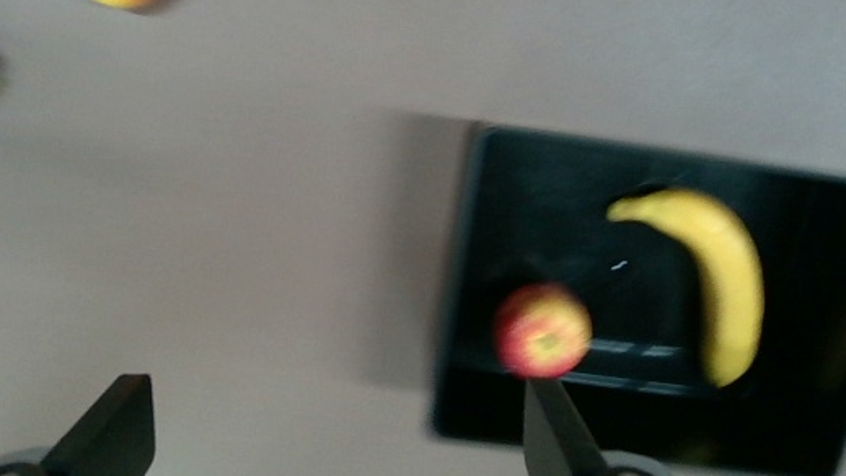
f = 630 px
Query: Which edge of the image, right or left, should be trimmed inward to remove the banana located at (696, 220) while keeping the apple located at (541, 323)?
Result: Right
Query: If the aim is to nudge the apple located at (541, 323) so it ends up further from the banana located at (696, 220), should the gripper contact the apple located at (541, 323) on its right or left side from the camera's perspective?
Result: Right
